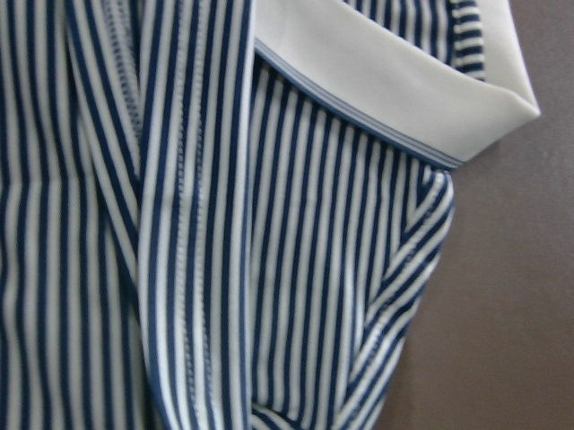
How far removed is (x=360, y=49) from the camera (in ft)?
0.541

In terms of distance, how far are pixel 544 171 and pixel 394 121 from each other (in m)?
0.078

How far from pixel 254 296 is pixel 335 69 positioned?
0.093 metres

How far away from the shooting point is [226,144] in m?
0.149

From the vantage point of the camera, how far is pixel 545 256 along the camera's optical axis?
0.180 meters

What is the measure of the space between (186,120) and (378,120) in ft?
0.240

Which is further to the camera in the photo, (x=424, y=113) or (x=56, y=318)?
(x=424, y=113)

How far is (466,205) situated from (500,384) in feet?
0.248

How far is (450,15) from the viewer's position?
173mm

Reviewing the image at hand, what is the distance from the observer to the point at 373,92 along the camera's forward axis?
163 millimetres

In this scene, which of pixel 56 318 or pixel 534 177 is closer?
pixel 56 318

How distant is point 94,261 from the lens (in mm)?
145

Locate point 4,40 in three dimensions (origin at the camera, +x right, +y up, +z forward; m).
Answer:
(-0.100, 0.061, 0.144)

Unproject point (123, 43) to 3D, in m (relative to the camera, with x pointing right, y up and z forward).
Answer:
(-0.058, 0.060, 0.145)

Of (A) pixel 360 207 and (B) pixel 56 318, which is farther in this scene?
(A) pixel 360 207

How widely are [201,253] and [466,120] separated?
11.4cm

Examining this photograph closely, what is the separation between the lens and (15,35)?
144 millimetres

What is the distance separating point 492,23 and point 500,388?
0.501 feet

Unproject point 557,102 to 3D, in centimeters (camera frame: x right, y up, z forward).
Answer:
(12.3, 5.1, 18.8)

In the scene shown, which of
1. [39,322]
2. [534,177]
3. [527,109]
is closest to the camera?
[39,322]

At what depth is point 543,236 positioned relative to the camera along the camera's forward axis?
0.594ft

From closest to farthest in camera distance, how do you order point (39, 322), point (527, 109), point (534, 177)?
point (39, 322)
point (527, 109)
point (534, 177)

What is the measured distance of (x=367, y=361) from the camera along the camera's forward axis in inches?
6.12
